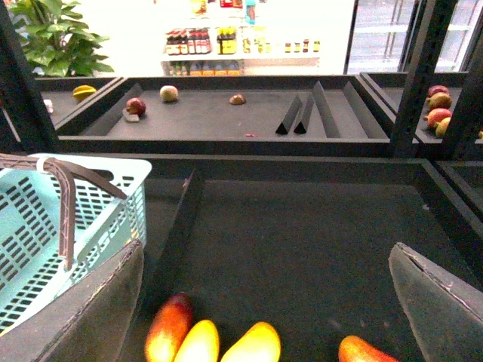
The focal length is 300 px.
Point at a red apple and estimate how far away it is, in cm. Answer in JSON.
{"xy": [134, 105], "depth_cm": 126.0}
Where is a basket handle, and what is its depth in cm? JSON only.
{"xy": [64, 171], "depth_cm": 37.4}
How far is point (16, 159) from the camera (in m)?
0.39
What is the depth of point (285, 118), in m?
1.16
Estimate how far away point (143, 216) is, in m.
0.58
